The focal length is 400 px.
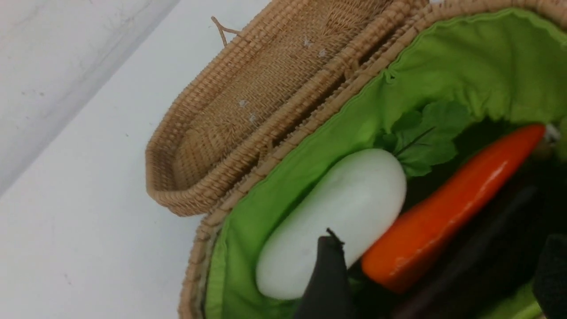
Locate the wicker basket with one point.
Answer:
(269, 161)

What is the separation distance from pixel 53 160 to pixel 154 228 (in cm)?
20.2

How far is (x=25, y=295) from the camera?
46.0 centimetres

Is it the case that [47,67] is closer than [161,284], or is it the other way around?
[161,284]

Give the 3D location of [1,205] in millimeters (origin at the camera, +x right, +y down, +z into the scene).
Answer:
(-379, 55, 535)

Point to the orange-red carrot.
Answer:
(456, 204)

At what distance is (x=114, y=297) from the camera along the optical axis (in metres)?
0.411

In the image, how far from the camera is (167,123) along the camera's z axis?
394 millimetres

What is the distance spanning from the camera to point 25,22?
447 mm

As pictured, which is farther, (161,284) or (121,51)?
(121,51)

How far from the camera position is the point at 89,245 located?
1.465ft

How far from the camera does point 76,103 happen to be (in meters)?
0.536

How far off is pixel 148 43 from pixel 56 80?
12.6cm

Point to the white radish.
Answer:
[336, 212]

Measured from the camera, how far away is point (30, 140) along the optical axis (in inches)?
21.23

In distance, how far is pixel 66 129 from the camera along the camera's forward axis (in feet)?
1.730

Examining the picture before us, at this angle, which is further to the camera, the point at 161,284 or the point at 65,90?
the point at 65,90

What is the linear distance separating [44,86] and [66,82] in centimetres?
2.5

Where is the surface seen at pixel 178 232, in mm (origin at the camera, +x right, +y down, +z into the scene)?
(-108, 69, 405)
